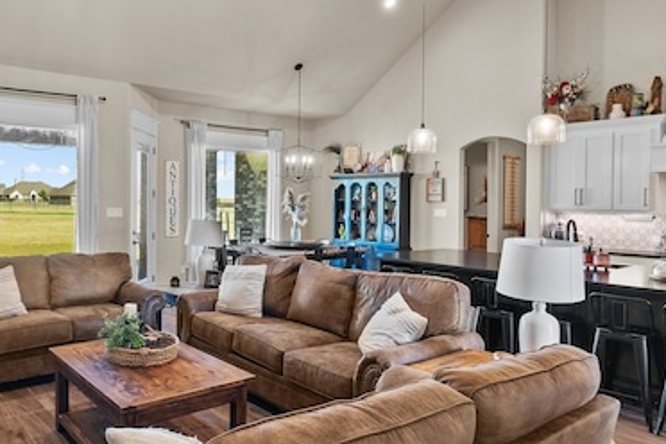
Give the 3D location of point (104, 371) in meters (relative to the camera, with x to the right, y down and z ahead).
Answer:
(-1.26, 0.82, 2.90)

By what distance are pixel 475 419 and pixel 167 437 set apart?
31.1 inches

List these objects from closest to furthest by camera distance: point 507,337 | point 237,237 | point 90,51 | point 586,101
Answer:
point 507,337
point 90,51
point 586,101
point 237,237

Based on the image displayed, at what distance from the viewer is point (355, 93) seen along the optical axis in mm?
8571

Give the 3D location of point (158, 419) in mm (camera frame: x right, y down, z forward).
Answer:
(-862, 971, 2636)

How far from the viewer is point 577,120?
6.63 meters

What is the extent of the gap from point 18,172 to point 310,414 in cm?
570

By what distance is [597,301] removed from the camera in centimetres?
422

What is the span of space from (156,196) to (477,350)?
17.1ft

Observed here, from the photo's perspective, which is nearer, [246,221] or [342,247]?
[342,247]

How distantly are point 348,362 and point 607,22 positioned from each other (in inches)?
215

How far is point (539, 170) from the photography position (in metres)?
6.85

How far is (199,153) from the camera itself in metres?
7.75

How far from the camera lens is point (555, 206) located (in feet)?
22.3

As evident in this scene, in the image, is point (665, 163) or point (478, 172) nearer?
point (665, 163)

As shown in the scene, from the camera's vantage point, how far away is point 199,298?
175 inches

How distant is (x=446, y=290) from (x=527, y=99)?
13.7ft

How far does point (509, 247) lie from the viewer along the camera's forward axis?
8.85 feet

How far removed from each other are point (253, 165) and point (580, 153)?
15.0 feet

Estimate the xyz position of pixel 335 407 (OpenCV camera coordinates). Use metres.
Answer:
(0.00, 0.42, 1.29)

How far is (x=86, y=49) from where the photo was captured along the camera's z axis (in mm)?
5595

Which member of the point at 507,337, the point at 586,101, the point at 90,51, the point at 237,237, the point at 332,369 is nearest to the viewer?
the point at 332,369

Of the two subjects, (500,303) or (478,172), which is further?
(478,172)
